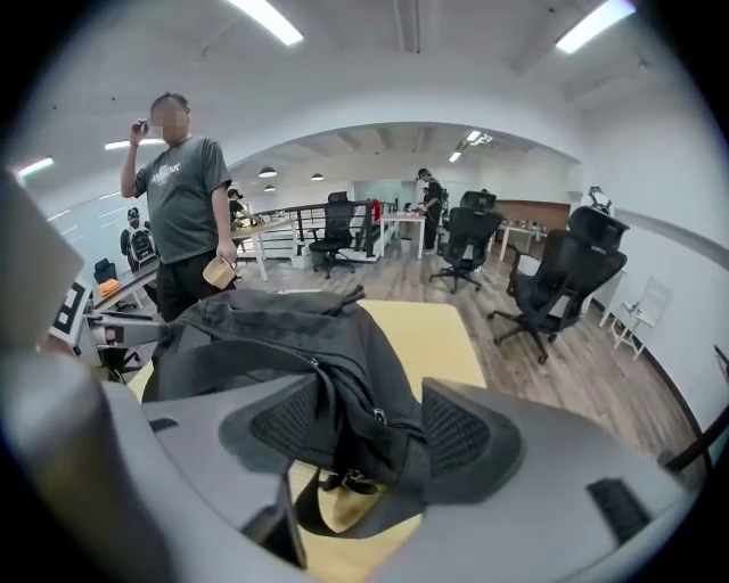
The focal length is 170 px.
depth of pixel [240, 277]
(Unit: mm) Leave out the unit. 2694
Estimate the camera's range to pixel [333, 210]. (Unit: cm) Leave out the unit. 257
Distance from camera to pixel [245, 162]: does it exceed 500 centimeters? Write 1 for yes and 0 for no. 0
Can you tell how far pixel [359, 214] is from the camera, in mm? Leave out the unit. 2843
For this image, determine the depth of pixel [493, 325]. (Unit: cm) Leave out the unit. 144
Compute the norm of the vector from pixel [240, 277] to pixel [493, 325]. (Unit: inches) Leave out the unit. 149
